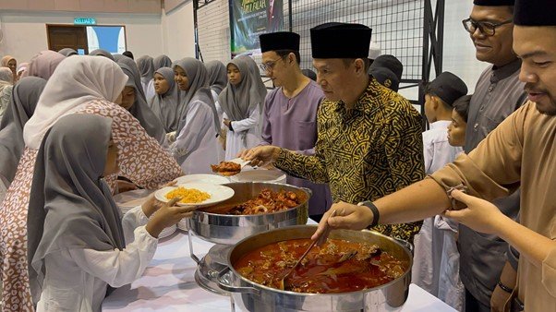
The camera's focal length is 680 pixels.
[INFO] the eyeglasses seen at x=483, y=26 observed depth: 7.1ft
[INFO] Distance (the serving ladle seen at x=305, y=253, pixel x=347, y=107): 2.5ft
[INFO] closer to camera (the large stainless steel pot seen at x=247, y=222 vs the white plate seen at x=201, y=186): the large stainless steel pot
[INFO] est. distance pixel x=333, y=246 to the eyeglasses seen at x=483, y=26: 2.9ft
[INFO] range the white plate seen at x=201, y=186 to the large stainless steel pot seen at x=247, y=222: 1.5ft
[INFO] the serving ladle seen at x=305, y=253 camera depth: 5.6ft
